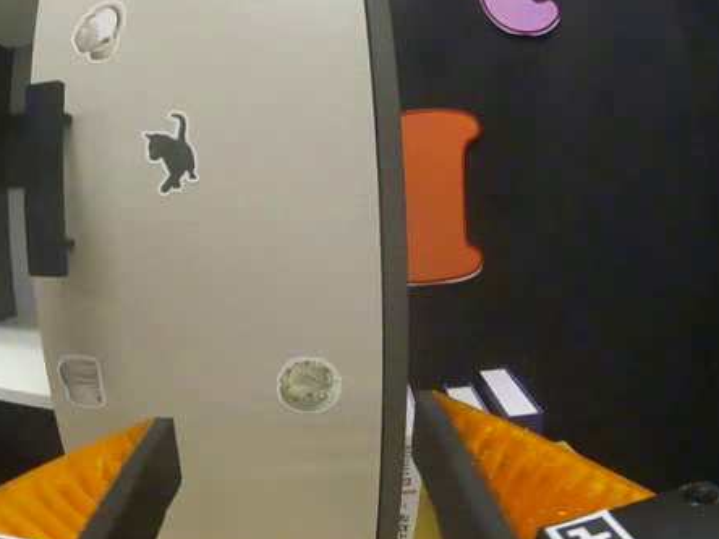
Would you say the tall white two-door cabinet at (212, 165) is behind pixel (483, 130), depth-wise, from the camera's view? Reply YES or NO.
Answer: NO.
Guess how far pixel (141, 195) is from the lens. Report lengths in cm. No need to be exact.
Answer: It's 33 cm away.
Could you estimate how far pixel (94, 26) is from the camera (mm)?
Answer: Depth: 303 mm.
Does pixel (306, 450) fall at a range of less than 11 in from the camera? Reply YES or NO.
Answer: NO.
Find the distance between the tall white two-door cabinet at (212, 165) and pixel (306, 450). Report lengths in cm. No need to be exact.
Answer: Around 25 cm.
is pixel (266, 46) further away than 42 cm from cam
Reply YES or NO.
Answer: NO.
